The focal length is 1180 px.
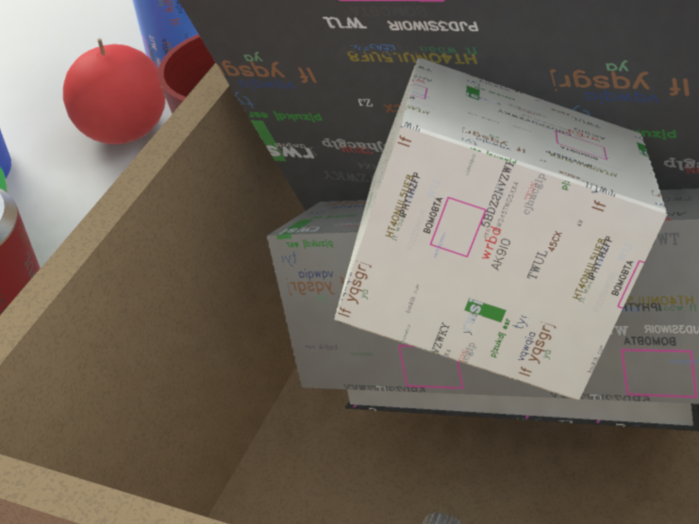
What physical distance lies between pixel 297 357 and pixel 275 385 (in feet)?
0.303

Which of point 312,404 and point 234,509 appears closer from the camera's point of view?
point 234,509

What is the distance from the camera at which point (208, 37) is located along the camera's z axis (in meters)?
0.403

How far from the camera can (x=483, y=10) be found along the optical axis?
35.0cm

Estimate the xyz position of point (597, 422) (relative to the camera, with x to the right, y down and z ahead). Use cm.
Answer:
(8.9, 5.8, 42.4)

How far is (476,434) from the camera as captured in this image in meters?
0.526

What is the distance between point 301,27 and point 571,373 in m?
0.141

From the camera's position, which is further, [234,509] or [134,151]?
[134,151]

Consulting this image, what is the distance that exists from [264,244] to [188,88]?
6.15 inches

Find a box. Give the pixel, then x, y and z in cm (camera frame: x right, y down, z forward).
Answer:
(502, 231), at (4.2, -0.9, 32.9)

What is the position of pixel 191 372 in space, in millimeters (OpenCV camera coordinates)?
(-62, 44, 468)

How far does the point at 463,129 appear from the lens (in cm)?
32.9

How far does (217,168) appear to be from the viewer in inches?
17.90

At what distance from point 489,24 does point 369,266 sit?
0.272ft

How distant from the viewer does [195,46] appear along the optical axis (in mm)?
624

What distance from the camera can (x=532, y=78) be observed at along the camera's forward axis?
37.1 centimetres

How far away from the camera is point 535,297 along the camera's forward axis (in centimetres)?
33.6
